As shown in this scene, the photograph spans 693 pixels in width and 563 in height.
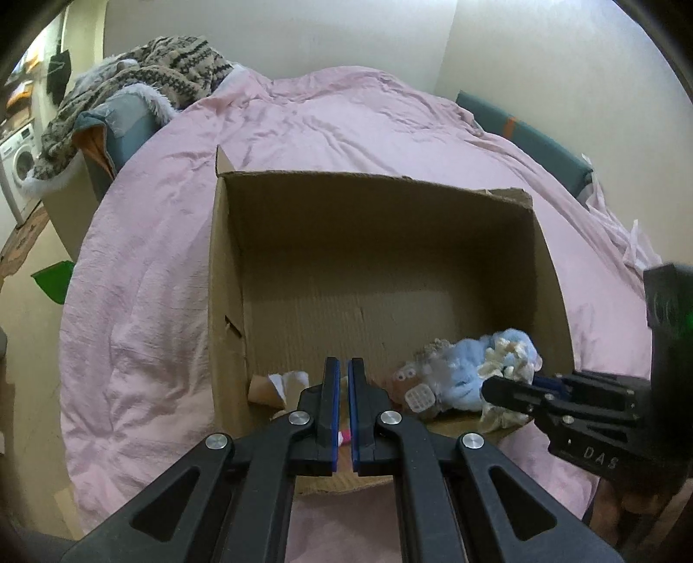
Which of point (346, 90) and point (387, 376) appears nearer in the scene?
point (387, 376)

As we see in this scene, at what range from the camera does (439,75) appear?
4.141ft

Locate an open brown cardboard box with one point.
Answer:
(225, 277)

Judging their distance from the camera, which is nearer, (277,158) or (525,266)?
(525,266)

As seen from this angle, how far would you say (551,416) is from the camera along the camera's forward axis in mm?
96

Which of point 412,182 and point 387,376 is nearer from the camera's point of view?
point 412,182

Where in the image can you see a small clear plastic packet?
(415, 389)

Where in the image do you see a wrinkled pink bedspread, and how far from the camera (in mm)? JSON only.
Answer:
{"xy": [143, 277], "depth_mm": 238}

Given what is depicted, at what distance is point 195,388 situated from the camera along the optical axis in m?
0.203

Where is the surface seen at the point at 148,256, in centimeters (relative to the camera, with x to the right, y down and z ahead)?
(-23.1, -4.5, 25.3)

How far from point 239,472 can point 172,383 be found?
191mm

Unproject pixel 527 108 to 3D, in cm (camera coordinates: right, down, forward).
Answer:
(93.1, -93.5, 85.0)

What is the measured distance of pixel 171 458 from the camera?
150 mm

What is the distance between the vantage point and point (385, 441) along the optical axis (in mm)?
71

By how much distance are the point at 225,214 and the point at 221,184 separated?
21mm

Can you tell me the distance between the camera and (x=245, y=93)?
722 mm

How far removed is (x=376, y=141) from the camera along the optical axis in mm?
660

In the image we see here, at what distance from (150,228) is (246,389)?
25.0 centimetres

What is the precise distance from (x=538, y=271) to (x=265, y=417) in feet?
0.935

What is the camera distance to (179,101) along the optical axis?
0.422 meters
